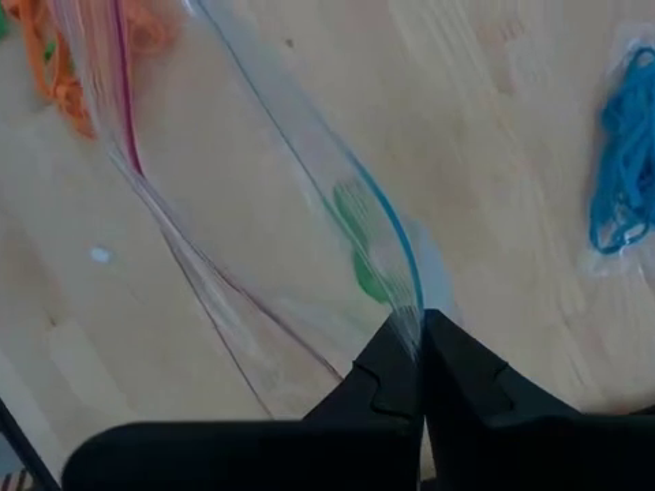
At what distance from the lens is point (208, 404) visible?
39.4 cm

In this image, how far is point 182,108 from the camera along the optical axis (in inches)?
13.26

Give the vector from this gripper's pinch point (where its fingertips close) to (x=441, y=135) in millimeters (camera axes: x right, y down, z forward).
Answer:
(58, -95, 195)

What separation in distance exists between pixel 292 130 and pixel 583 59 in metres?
0.199

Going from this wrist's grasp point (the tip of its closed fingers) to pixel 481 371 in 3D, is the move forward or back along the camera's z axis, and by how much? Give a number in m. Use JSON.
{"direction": "back", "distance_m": 0.040}

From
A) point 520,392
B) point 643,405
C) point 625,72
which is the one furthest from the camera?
point 643,405

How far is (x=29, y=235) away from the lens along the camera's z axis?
1.290ft

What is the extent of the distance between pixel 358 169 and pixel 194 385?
0.772ft

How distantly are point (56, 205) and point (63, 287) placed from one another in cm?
7.0

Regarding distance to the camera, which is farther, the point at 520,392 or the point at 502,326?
the point at 502,326

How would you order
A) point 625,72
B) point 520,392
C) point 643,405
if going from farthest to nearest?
point 643,405 → point 625,72 → point 520,392

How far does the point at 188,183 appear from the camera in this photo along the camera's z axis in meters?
0.348

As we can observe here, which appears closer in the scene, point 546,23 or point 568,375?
point 546,23

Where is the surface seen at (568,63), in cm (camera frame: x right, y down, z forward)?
(15.7, -11.9, 27.4)

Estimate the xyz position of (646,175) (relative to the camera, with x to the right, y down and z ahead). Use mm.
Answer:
(199, -44, 257)

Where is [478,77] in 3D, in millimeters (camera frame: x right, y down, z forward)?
(101, -113, 288)

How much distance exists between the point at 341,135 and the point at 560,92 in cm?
15.0

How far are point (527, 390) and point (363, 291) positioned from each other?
0.265 metres

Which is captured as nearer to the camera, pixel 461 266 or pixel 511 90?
pixel 511 90

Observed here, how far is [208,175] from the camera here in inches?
13.53

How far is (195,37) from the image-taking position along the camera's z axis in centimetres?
32.4

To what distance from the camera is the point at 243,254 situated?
0.350 m

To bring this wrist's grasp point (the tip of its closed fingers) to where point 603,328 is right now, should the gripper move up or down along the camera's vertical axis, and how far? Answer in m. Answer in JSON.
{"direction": "down", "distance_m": 0.042}

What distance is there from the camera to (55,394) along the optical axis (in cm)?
42.8

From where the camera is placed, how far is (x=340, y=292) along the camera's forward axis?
1.096ft

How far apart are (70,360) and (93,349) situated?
0.028 m

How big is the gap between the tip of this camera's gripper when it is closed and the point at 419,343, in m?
0.026
